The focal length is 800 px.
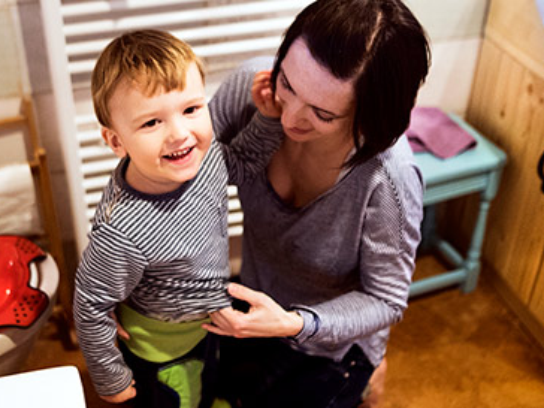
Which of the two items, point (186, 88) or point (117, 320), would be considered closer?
point (186, 88)

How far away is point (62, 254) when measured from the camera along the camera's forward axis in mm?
1782

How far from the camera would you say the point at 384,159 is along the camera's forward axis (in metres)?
1.17

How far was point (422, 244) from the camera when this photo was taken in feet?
7.27

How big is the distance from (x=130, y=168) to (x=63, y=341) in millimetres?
966

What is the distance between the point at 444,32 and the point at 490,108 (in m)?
0.22

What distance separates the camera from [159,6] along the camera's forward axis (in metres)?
1.56

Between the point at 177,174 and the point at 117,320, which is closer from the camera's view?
the point at 177,174

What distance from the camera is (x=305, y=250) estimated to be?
4.24 ft

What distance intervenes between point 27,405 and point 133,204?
0.93 ft

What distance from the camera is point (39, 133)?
1.67 meters

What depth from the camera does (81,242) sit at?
1.75m

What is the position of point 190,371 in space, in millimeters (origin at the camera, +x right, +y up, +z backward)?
(-128, -262, -1255)

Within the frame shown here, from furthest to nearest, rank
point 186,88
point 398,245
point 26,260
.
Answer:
point 26,260, point 398,245, point 186,88

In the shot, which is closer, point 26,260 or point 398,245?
point 398,245

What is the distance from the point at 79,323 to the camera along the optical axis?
109 centimetres

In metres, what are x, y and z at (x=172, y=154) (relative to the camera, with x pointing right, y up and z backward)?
(-0.12, 0.06, -0.99)

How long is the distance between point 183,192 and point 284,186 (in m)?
0.26

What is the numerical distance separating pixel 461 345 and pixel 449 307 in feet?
0.43

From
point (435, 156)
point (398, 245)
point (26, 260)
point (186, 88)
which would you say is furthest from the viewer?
point (435, 156)

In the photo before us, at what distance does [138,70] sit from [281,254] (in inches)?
19.8

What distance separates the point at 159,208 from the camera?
1043mm

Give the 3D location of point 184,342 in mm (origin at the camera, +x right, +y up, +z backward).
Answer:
(-134, -212, -1222)
